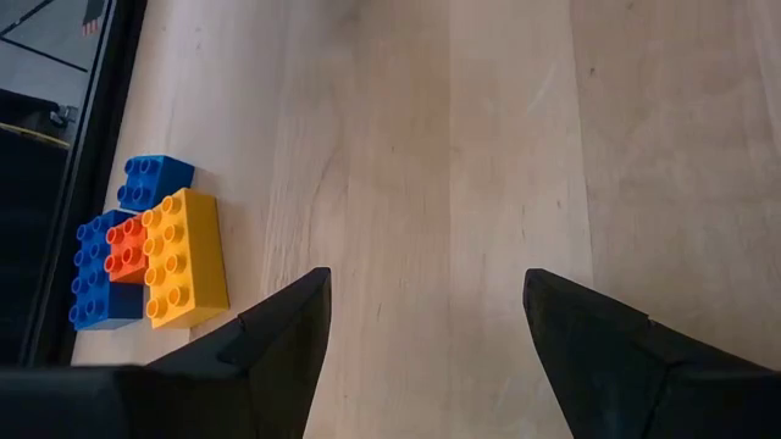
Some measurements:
The left/right displacement of the near-edge orange block located at (126,266) relative to the tool tip is 15.3 cm to the left.
The forward distance from the fingertips along the tool axis to the near-edge orange block located at (126,266) is 9.1 cm.
